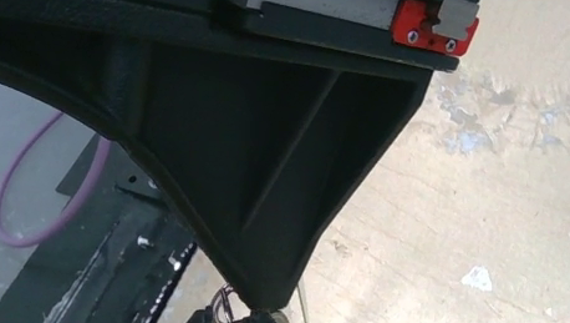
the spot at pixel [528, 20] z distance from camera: 48 centimeters
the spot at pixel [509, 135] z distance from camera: 40 centimeters
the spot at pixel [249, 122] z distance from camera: 12 centimeters
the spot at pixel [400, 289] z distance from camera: 34 centimeters
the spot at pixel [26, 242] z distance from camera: 38 centimeters
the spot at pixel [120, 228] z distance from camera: 38 centimeters
